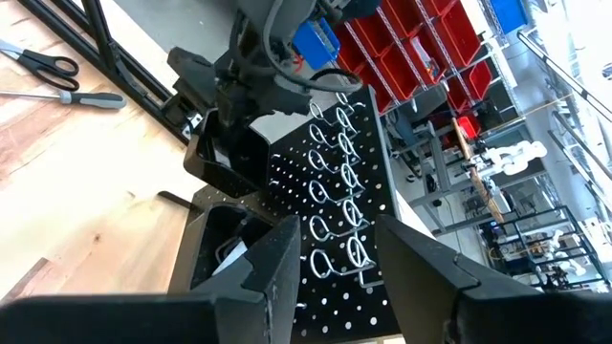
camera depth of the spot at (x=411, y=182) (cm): 402
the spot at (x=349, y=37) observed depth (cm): 310
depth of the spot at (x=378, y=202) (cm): 32
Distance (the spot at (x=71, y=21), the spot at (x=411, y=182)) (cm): 391
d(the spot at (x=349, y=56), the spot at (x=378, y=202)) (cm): 319
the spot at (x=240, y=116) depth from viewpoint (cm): 37
